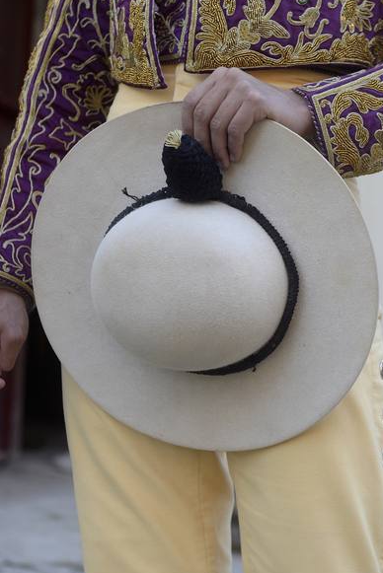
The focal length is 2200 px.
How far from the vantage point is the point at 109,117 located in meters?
2.81

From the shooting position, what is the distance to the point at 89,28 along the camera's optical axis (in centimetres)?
299

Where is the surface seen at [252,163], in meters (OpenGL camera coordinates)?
(0.06, 0.13, -2.32)

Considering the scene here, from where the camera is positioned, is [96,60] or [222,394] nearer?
[222,394]

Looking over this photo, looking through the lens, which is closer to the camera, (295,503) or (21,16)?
(295,503)

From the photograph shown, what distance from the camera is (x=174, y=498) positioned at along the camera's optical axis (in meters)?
2.56

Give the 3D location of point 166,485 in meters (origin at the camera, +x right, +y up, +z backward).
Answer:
(-0.03, -0.23, -2.56)

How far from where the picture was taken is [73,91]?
301 centimetres

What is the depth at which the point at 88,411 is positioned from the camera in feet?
8.65

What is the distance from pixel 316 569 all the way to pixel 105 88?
969 mm

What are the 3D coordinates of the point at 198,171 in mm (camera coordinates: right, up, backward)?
(7, 117, -2232)

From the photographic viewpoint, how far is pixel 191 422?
2458 millimetres

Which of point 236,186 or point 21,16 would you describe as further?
point 21,16

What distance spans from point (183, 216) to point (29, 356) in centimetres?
1046

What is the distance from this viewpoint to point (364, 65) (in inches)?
101

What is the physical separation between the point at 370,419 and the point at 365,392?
3 centimetres

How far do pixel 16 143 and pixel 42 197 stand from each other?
35 centimetres

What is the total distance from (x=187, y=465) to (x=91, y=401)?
0.49 ft

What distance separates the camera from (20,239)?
2.86 meters

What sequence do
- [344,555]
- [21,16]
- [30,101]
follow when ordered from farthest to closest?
[21,16], [30,101], [344,555]

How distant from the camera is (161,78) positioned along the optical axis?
2.63 metres

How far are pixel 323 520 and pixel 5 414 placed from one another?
23.4ft

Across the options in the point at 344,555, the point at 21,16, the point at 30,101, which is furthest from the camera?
the point at 21,16
